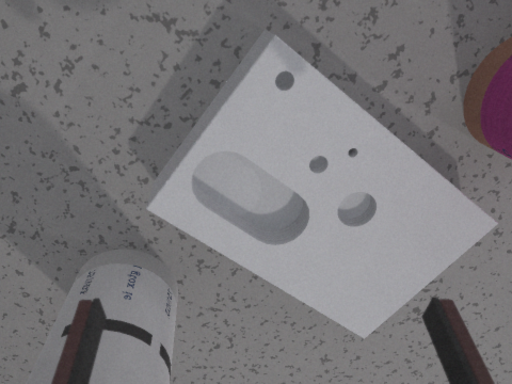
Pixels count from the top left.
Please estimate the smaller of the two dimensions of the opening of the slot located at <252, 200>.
around 3.2 centimetres
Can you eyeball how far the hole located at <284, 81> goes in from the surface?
around 0.9 centimetres
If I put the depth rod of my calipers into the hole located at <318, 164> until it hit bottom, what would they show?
around 0.6 centimetres
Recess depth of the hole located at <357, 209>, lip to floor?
around 0.8 centimetres
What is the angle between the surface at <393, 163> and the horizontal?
around 0 deg
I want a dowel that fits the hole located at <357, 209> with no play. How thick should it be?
around 2.0 centimetres
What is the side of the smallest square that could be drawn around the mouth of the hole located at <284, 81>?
around 0.8 centimetres
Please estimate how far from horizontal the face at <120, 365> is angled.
around 90 deg
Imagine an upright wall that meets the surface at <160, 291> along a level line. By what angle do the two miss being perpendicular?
around 90 deg
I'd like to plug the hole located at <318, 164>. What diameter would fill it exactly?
around 0.9 centimetres
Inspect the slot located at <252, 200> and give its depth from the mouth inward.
around 1.5 centimetres
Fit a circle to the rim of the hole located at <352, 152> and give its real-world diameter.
around 0.5 centimetres
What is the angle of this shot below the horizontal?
around 63 deg
